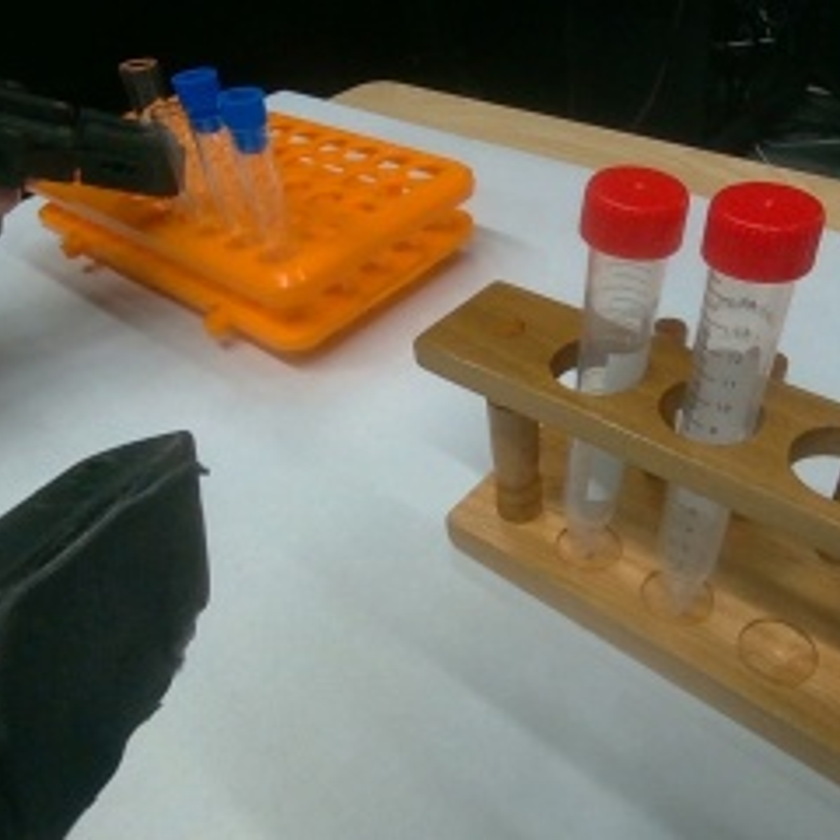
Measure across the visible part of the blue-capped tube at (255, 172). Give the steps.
True size: about 6.3 cm
Endpoints: (239, 90), (272, 255)
Size in the image = sqrt((272 - 239)^2 + (255 - 90)^2) = 168 px
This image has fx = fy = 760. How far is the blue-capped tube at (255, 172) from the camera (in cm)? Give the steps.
Depth = focal length * true size / size in the image = 760 * 6.3 / 168 = 28.5 cm
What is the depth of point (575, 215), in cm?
41.6
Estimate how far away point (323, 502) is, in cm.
27.4
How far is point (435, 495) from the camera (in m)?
0.273
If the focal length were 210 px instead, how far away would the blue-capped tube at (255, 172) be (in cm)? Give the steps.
Depth = focal length * true size / size in the image = 210 * 6.3 / 168 = 7.9 cm
